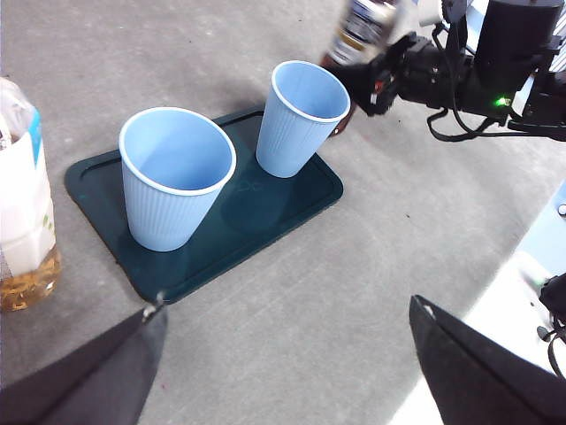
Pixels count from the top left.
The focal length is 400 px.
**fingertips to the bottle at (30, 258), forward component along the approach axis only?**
Around 0.12 m forward.

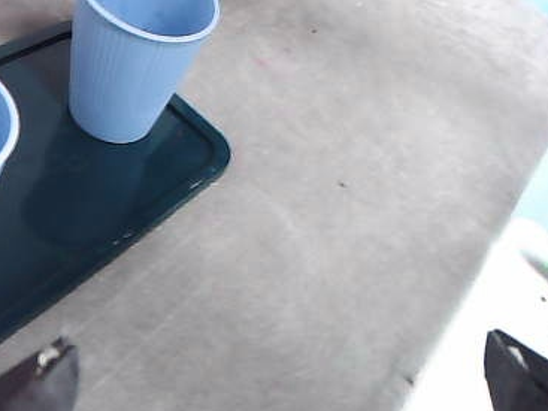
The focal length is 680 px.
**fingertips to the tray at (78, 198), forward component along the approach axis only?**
Around 0.29 m forward.

